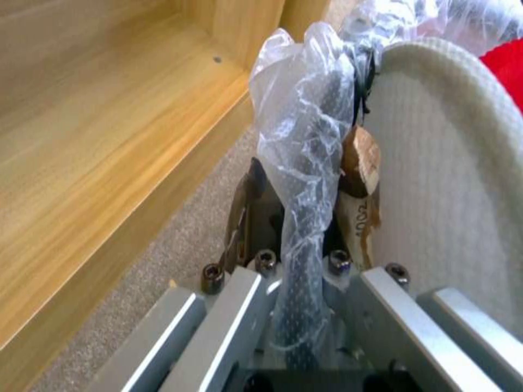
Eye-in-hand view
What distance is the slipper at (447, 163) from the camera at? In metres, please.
0.110 m

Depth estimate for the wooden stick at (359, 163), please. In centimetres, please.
12.0 cm

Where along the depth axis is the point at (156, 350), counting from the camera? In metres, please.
0.069 m

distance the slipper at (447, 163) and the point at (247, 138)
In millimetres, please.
432 mm

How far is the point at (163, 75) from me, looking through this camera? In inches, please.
15.7 in

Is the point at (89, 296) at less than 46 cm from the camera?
yes

